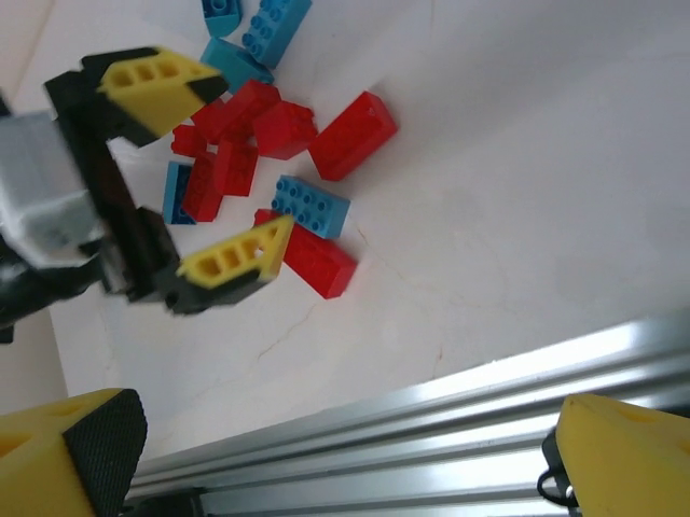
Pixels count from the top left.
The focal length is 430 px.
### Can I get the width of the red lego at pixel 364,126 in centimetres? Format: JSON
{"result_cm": 3.5}

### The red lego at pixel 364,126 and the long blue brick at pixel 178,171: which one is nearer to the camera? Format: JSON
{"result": "red lego"}

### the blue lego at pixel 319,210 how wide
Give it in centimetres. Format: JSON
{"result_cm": 3.2}

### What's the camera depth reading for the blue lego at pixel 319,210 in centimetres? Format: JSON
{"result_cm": 32.3}

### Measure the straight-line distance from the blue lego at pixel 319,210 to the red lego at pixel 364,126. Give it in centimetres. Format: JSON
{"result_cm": 7.1}

